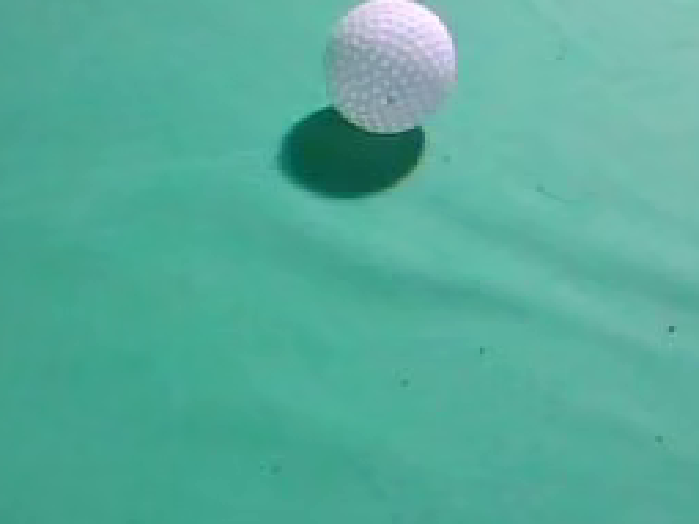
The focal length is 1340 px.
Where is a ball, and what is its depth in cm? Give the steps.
Position in the image: (390, 53)
Opposite edges: (327, 65), (456, 65)
Span in pixels = 456 - 327 = 129 px
Actual span ≈ 3.8 cm
Depth = focal length * actual span / span in pixels = 1340 * 3.8 / 129 = 39.5 cm
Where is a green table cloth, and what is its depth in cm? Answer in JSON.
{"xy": [651, 432], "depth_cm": 33.7}
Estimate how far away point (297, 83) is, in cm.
43.7
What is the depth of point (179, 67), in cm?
44.2
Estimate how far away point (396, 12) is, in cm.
39.4
